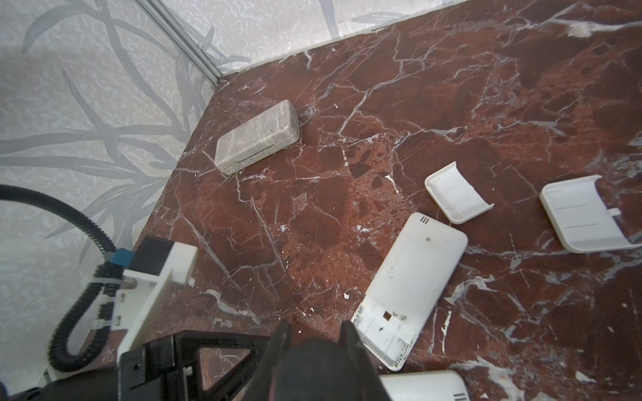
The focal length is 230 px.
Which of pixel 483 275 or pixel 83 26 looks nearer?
pixel 483 275

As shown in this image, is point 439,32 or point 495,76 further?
point 439,32

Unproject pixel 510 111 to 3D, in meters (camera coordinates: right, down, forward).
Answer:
(0.211, -0.091, 0.240)

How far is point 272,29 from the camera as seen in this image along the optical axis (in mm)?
510

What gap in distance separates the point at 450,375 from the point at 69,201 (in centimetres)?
67.8

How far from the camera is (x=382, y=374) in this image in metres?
0.202

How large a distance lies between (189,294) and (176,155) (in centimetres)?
41.3

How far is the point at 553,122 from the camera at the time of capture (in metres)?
0.218

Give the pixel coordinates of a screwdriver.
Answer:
(313,361)

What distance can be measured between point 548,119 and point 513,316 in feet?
0.595

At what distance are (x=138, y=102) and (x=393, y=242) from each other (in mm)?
641

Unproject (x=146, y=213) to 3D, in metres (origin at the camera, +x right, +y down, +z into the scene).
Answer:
(-0.422, 0.027, 0.574)

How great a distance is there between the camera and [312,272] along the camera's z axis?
271 mm

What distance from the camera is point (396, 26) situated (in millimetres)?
378

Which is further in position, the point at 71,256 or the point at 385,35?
the point at 71,256

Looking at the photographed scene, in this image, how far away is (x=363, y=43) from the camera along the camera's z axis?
0.398 m

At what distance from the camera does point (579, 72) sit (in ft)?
0.739

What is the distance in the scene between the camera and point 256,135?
1.235ft
